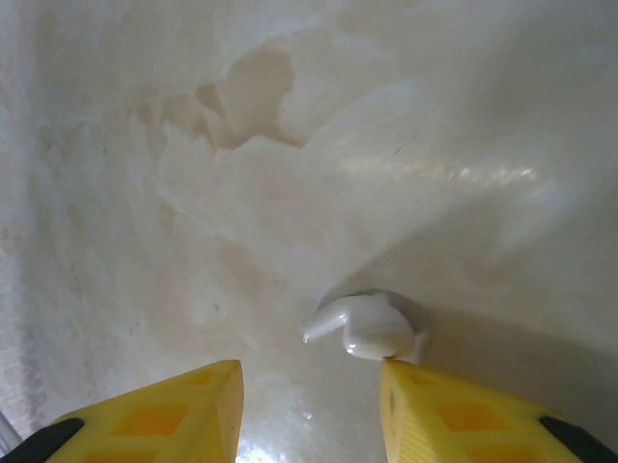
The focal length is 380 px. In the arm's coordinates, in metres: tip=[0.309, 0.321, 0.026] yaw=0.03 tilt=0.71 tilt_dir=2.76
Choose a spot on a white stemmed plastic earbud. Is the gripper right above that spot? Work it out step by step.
White stemmed plastic earbud: pixel (379, 333)
Spot straight below the gripper: (344, 355)
Gap right in the image: about 0.012 m
Gap up in the image: about 0.012 m
Image right, in the arm's axes = (cos(yaw), sin(yaw)) = (cos(0.03), sin(0.03)) = (1.000, 0.030)
Image up, in the arm's axes = (-sin(yaw), cos(yaw)) = (-0.030, 1.000)
Move = gap right * image right + gap up * image up = 0.012 * (1.000, 0.030) + 0.012 * (-0.030, 1.000) = (0.012, 0.012) m
Goal = tip + move = (0.309, 0.321) + (0.012, 0.012) = (0.321, 0.333) m
Length of the move = sqrt(0.012^2 + 0.012^2) = 0.017 m
Lined up (within 0.02 m)? 0.017 < 0.02, so yes
